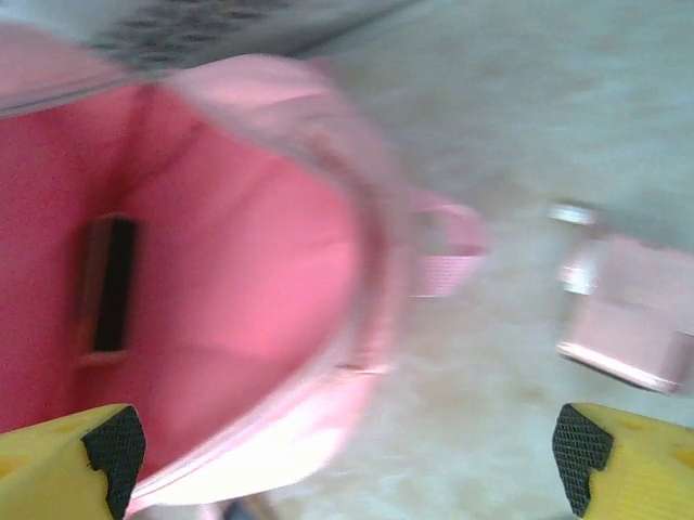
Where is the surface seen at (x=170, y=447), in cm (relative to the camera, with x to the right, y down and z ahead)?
(-11.0, 11.4, 26.3)

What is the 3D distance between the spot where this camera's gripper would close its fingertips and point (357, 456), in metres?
0.26

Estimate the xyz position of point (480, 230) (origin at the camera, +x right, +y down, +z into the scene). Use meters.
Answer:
(0.104, -0.027, 0.330)

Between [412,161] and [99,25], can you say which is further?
[99,25]

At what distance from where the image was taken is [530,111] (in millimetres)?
335

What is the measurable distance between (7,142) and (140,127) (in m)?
0.08

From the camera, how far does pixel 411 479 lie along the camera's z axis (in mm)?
309

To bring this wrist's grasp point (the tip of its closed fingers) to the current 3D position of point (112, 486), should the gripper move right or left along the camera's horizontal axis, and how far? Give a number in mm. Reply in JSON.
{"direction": "left", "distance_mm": 47}

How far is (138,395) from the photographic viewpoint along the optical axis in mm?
297

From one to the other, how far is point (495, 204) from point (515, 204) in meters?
0.01

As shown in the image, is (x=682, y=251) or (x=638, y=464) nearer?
(x=638, y=464)

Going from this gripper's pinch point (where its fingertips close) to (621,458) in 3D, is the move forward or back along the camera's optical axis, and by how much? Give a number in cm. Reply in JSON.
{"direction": "back", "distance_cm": 2.1}

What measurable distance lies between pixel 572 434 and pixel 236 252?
0.762 feet

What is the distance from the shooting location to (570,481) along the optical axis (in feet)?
0.29

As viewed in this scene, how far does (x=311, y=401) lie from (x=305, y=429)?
2.3cm

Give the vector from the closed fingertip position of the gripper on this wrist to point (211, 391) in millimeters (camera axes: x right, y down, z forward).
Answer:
(-85, 44, 171)

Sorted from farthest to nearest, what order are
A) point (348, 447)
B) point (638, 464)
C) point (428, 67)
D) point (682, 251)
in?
1. point (428, 67)
2. point (348, 447)
3. point (682, 251)
4. point (638, 464)

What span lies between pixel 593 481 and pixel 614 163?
0.29 meters

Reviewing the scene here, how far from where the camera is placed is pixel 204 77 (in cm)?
26.3

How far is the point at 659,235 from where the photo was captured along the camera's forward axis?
0.913 feet

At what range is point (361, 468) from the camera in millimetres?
326

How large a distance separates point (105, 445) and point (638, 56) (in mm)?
394

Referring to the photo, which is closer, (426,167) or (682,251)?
(682,251)

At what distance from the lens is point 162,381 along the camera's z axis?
0.29m

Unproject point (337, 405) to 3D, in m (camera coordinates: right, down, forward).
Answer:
(-0.005, 0.069, 0.210)

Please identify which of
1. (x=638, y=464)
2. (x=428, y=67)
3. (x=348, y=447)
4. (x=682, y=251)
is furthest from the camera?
(x=428, y=67)

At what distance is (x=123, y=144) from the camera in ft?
1.07
